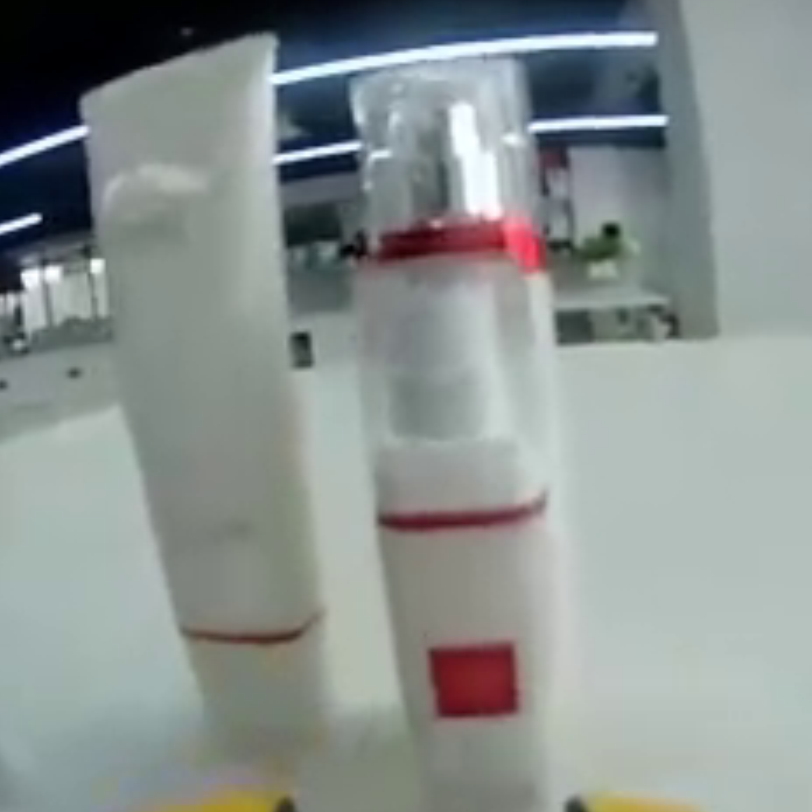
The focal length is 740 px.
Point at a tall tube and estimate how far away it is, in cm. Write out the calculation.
Location: (453, 288)
Edge pixels: (371, 470), (553, 459)
Size in pixels = √((553 − 371)² + (470 − 459)²) = 182 px
Actual size ≈ 2.9 cm
Depth = focal length × actual size ÷ size in pixels = 740 × 2.9 ÷ 182 = 11.8 cm
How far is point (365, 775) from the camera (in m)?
0.178
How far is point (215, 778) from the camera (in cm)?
18.0
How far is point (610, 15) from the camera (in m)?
3.686
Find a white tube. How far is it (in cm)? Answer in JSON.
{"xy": [183, 131], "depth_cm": 15.8}
